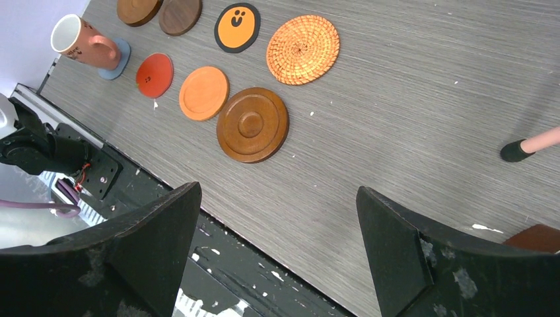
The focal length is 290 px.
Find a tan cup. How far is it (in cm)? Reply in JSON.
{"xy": [78, 41], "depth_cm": 45.3}
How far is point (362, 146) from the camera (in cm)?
35.1
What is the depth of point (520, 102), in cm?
30.3
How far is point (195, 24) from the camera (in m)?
0.49
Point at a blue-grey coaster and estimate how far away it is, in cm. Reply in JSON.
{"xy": [107, 75], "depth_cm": 54.0}
